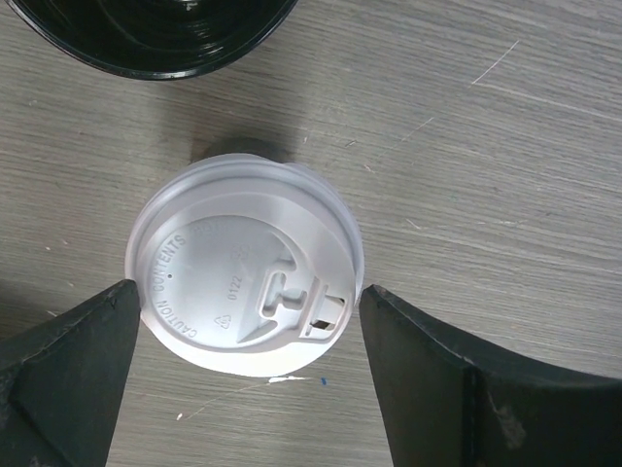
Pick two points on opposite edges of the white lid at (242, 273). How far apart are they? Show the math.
Real size ~ 8.2 cm
Opposite edges: (223, 370), (266, 160)
Size in pixels = sqrt((266 - 223)**2 + (370 - 160)**2) = 214 px
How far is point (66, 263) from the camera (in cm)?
26.0
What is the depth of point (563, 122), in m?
0.23
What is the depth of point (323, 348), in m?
0.16
